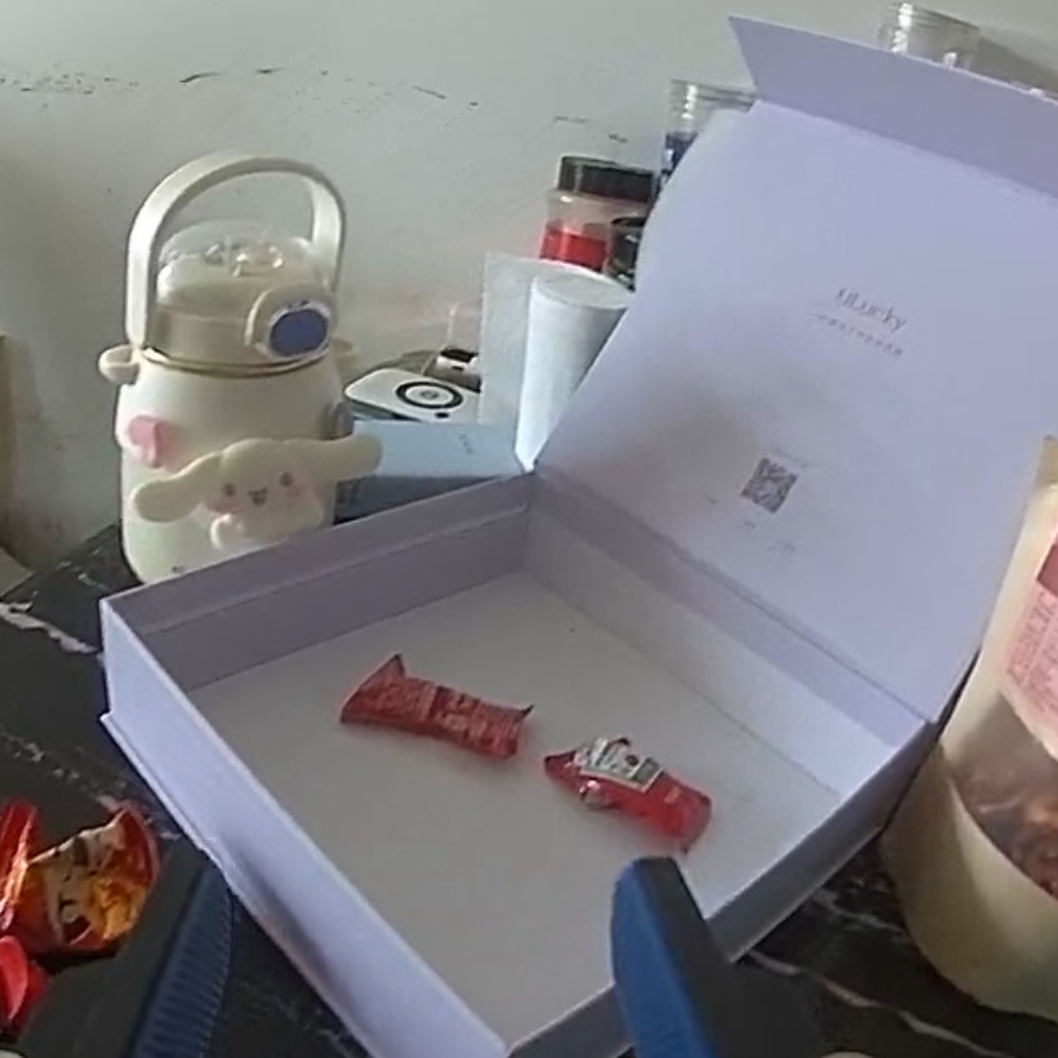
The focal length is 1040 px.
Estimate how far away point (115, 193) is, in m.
0.82
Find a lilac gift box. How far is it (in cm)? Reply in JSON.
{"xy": [902, 274], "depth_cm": 39.2}
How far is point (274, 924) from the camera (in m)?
0.32
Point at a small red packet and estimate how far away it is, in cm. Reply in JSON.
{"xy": [388, 699], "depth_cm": 40.7}
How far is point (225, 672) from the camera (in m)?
0.42
